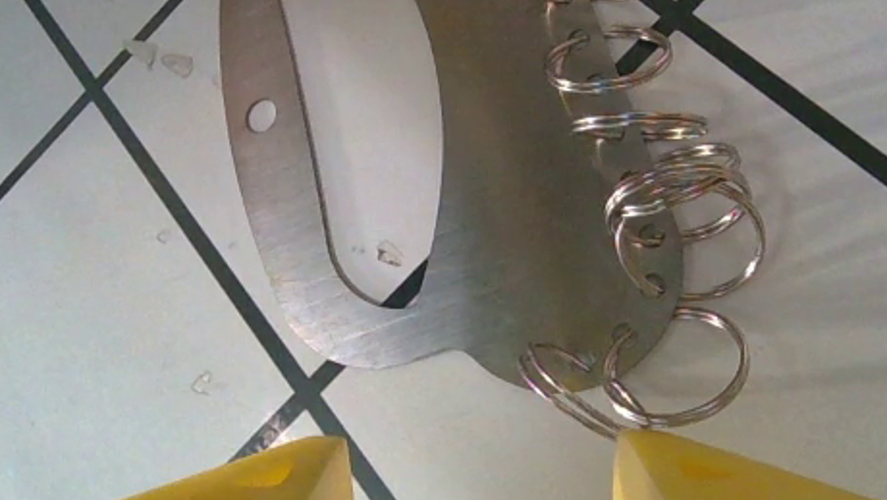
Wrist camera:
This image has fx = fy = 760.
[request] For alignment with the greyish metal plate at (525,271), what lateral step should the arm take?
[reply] right by 0.8 cm
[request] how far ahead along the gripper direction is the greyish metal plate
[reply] 4.9 cm
